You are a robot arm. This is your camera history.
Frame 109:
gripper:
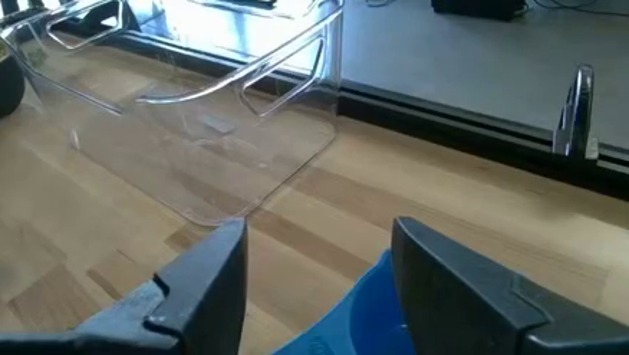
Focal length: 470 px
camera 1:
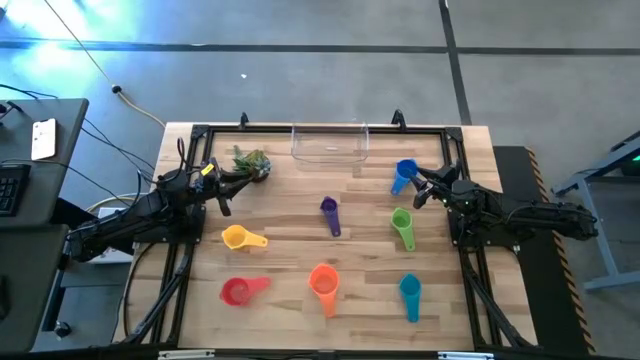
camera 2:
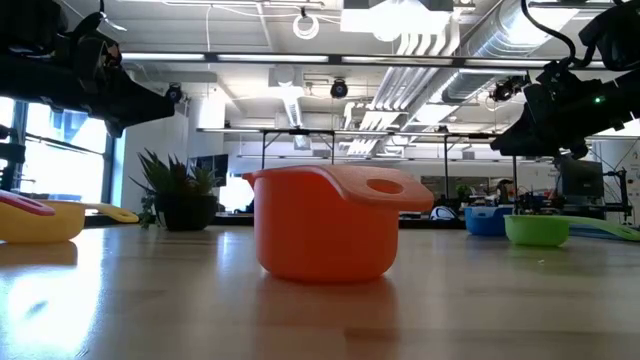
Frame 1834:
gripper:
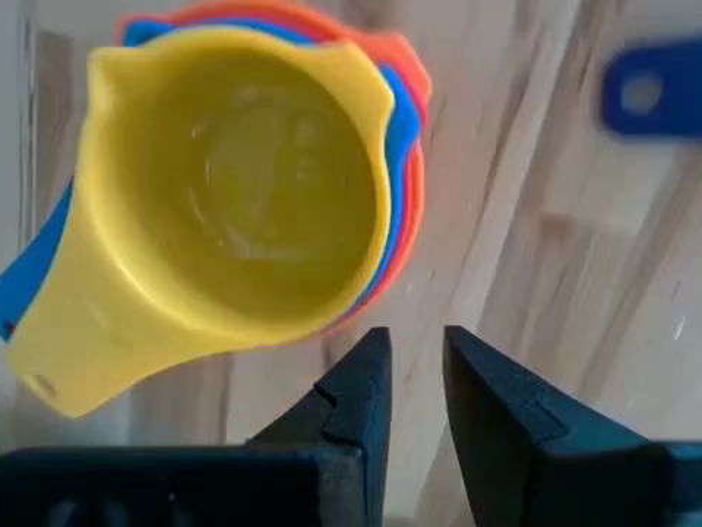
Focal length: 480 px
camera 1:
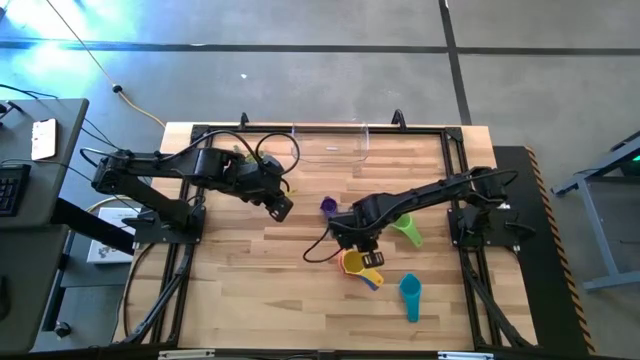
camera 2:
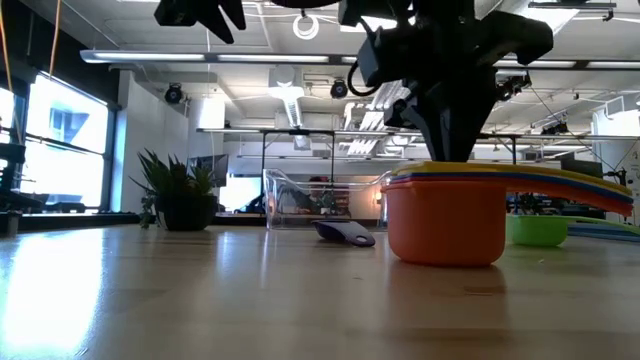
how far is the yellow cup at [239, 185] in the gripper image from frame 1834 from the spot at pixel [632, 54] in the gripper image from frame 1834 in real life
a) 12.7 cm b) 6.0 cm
a
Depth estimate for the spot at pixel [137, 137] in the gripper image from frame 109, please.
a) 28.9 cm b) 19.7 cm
a
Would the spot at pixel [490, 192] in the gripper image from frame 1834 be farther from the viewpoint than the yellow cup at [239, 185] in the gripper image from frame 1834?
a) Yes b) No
a
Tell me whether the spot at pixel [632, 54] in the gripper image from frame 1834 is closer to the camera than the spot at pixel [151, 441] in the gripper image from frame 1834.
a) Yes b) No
a
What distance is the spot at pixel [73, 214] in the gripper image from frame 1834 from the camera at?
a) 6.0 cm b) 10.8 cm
b
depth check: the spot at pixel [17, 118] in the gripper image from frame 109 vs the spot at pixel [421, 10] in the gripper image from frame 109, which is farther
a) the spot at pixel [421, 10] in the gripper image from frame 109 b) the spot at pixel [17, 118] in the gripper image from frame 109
a
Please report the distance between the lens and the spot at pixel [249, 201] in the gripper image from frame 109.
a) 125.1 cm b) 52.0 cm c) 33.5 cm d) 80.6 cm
c
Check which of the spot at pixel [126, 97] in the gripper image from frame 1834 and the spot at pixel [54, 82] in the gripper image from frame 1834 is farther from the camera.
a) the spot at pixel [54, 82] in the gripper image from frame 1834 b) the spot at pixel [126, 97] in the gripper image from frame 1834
a
